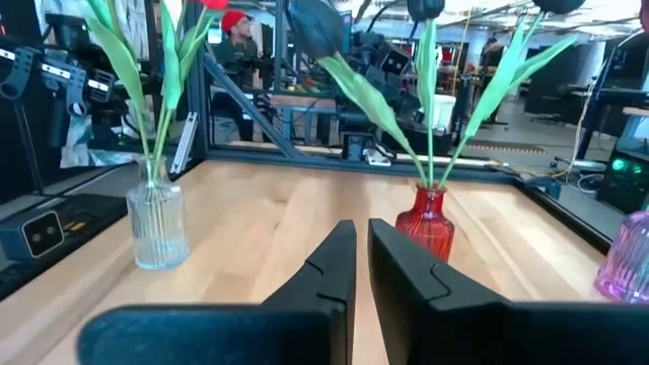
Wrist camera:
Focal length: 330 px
farther of the spot at x=518, y=141 and the spot at x=183, y=179: spot at x=518, y=141
depth of the spot at x=20, y=347 (cm): 26.3
distance from the spot at x=194, y=68 to the spot at x=368, y=59 (cm): 37.7
range to the spot at x=194, y=68 (cm): 71.2
the spot at x=368, y=59 range from camera (cm): 62.0
